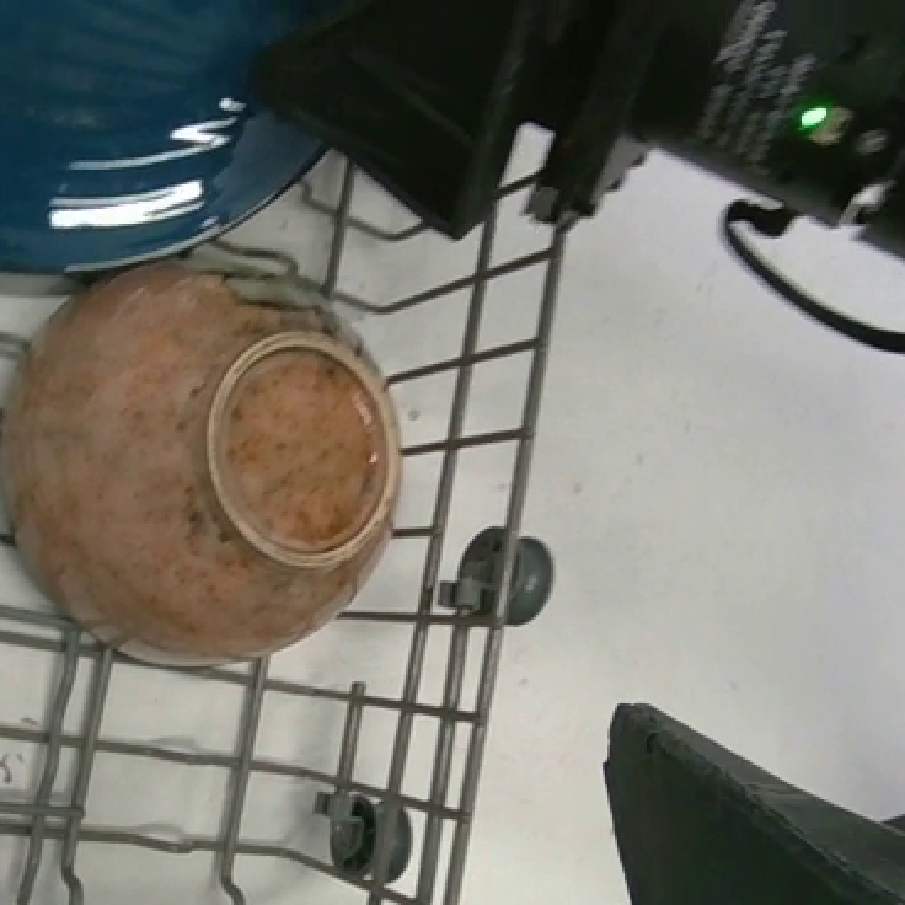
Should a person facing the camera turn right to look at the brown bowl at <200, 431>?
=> yes
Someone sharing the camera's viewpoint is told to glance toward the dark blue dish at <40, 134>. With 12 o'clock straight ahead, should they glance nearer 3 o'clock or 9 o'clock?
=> 9 o'clock
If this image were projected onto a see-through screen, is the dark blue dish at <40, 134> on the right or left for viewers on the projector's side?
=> left
